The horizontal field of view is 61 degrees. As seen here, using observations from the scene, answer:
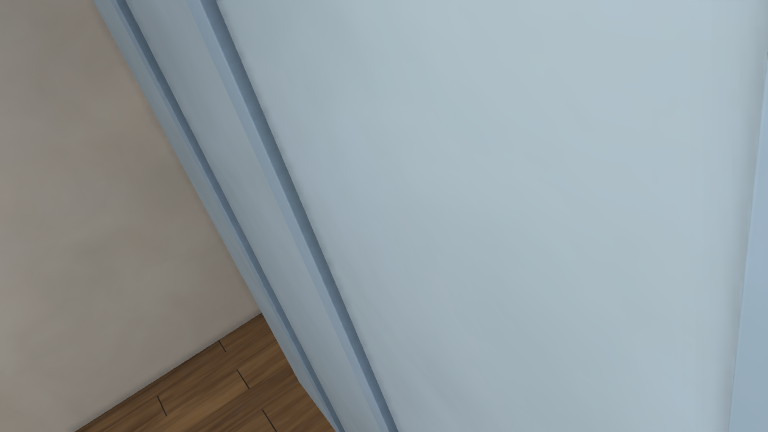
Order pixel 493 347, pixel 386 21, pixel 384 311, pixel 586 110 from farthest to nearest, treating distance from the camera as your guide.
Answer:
pixel 384 311, pixel 493 347, pixel 386 21, pixel 586 110

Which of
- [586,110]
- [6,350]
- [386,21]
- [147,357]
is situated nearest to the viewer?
[586,110]

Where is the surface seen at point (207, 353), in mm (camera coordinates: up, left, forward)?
(-582, 748, 2764)

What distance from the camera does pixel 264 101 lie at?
2.018ft

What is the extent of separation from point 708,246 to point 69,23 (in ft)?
7.151

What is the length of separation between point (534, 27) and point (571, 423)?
0.263 metres

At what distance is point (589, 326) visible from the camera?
1.047ft

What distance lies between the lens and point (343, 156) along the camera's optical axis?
50.2cm

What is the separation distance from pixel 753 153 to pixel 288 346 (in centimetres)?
166.2

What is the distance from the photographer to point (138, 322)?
8.421 feet

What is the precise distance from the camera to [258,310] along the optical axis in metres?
2.862

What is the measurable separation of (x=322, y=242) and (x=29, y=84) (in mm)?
1715

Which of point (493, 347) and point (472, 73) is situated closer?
point (472, 73)

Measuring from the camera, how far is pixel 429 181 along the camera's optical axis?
390 mm

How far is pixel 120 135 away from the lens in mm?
2236

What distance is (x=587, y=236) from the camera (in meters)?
0.279

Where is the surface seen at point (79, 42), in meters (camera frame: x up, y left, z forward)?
(0.545, 0.957, 2.051)

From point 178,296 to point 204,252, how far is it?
209mm

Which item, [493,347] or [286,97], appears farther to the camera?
[286,97]

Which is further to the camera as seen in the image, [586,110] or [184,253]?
[184,253]

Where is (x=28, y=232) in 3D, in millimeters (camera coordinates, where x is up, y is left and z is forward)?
(-56, 1200, 2203)

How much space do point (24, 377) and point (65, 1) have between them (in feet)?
4.475

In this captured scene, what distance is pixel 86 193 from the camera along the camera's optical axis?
88.73 inches
